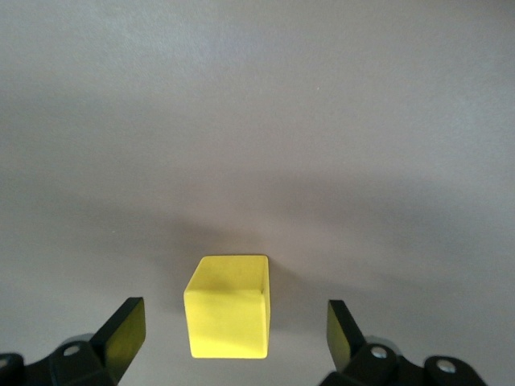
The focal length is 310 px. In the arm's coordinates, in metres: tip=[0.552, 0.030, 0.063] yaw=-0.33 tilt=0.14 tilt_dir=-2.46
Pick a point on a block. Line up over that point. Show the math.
Block: pixel (228, 307)
Going straight down, the gripper lands at: (245, 278)
Gap right in the image ≈ -0.008 m
Gap up in the image ≈ -0.012 m
Image right, in the arm's axes = (cos(yaw), sin(yaw)) = (cos(-0.33), sin(-0.33)) = (0.946, -0.324)
Image up, in the arm's axes = (-sin(yaw), cos(yaw)) = (0.324, 0.946)
Move = gap right · image right + gap up · image up = -0.008 · (0.946, -0.324) + (-0.012) · (0.324, 0.946) = (-0.011, -0.009) m
Goal = tip + move = (0.552, 0.030) + (-0.011, -0.009) = (0.541, 0.021) m
Distance to move = √((-0.011)² + (-0.009)²) = 0.014 m
Lined up already (within 0.02 m)? 0.014 < 0.02, so yes
